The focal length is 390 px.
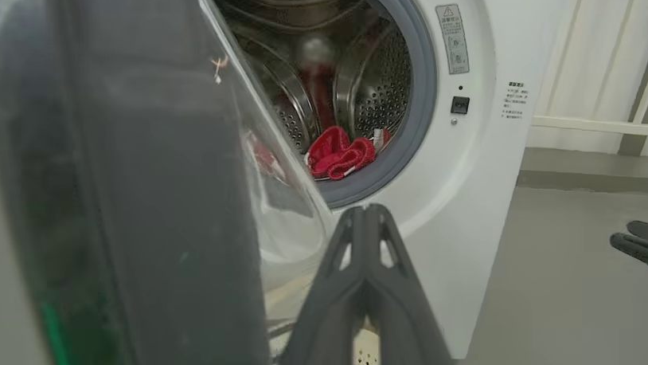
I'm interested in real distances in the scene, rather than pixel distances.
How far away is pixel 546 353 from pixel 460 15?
61.1cm

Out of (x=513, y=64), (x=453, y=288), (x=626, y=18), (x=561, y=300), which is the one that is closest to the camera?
(x=513, y=64)

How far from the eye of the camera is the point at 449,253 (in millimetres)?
533

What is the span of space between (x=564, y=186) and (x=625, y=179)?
22.0 centimetres

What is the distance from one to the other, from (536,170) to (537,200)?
0.123 meters

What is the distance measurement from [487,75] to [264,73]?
0.416m

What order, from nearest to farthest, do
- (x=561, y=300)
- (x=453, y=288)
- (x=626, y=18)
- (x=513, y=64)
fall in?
1. (x=513, y=64)
2. (x=453, y=288)
3. (x=561, y=300)
4. (x=626, y=18)

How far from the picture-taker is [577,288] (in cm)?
81.7

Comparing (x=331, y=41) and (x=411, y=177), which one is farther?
(x=331, y=41)

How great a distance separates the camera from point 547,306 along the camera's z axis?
2.523 feet

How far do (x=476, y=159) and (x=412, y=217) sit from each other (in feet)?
0.380

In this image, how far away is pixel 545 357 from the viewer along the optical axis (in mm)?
662

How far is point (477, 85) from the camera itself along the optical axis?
0.441 m

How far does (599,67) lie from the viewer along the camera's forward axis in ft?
4.004

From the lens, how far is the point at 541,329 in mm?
716

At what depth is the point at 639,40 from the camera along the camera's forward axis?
1.148m

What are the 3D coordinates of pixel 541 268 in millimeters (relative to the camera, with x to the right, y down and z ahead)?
(514, 209, 876)

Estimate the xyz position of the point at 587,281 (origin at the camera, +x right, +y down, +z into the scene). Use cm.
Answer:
(60.6, 23.3, 83.6)

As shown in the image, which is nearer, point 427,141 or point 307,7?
point 427,141

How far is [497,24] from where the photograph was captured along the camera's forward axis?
39.2 cm

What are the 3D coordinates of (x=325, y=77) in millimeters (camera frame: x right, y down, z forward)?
(4, -197, 728)

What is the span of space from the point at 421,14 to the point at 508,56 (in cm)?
11.0

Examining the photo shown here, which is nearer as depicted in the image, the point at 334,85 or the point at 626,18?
the point at 334,85
